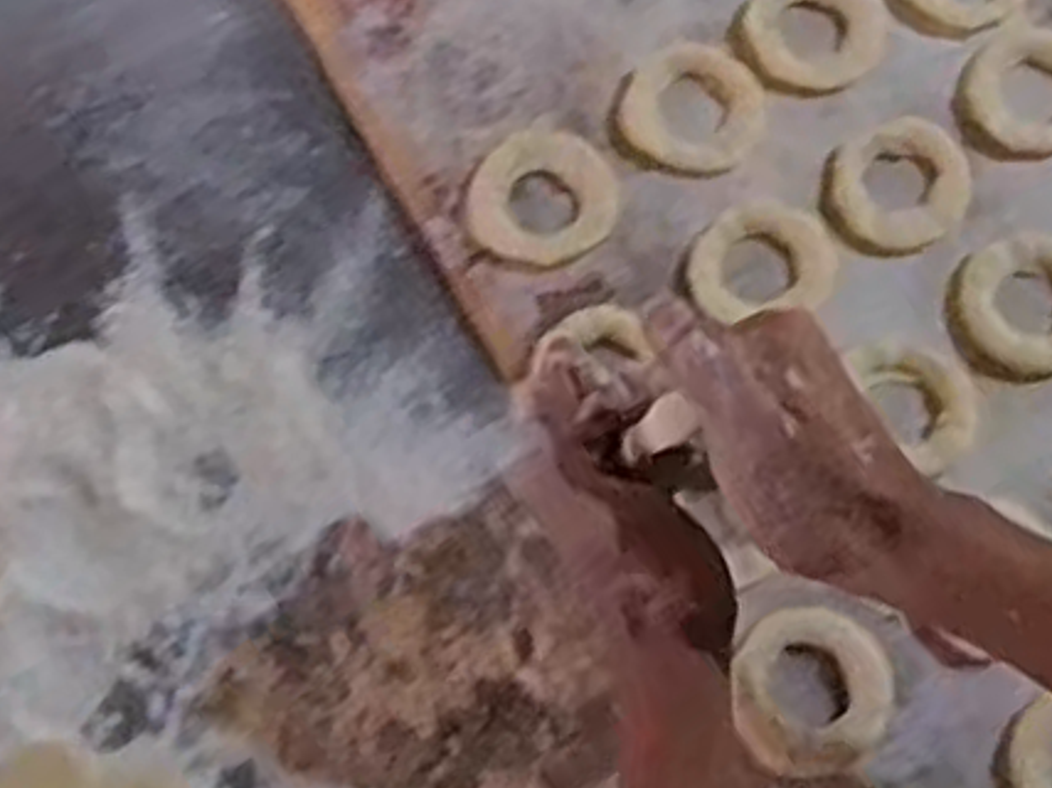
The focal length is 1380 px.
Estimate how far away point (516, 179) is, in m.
0.611
